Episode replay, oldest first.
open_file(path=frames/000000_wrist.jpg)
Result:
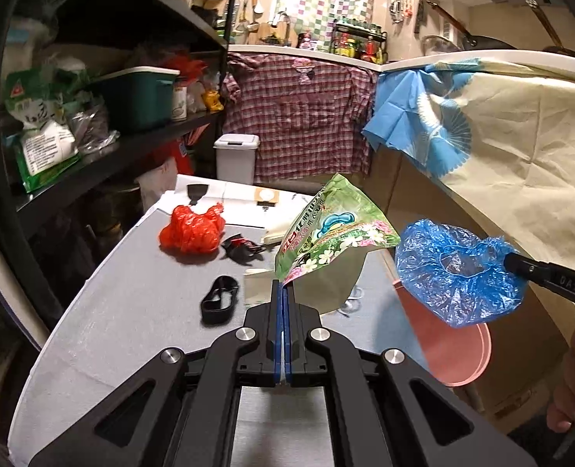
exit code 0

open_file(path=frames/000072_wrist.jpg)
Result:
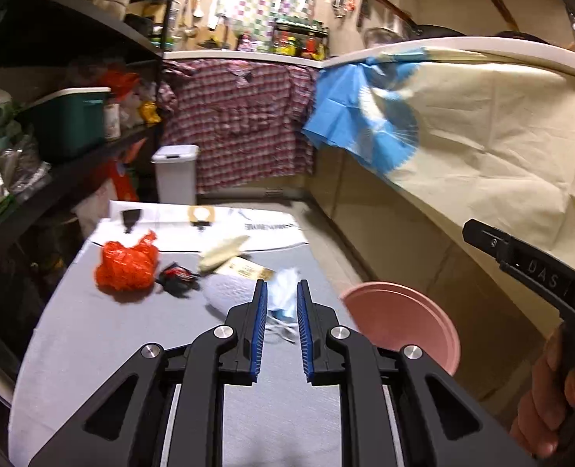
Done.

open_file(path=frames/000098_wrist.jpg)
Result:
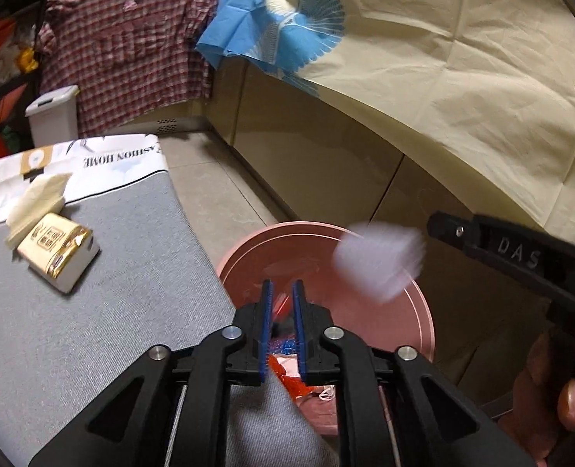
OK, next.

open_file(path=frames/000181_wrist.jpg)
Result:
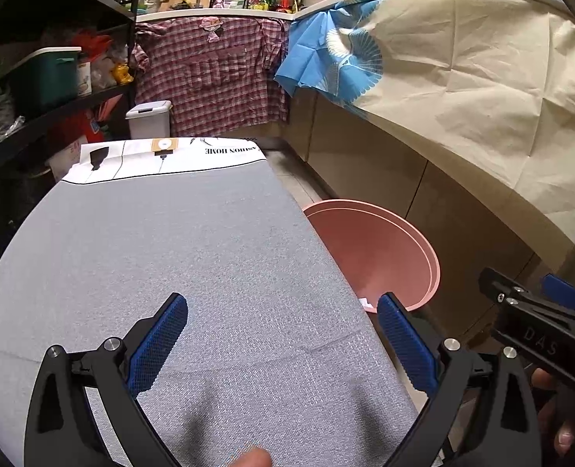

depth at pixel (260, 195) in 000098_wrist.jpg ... 81.4 cm
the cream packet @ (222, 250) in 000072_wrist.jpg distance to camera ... 38.0 cm
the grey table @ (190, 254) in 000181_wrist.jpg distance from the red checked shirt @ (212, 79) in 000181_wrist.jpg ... 109.4 cm
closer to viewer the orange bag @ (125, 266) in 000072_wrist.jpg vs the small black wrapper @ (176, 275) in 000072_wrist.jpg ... the orange bag
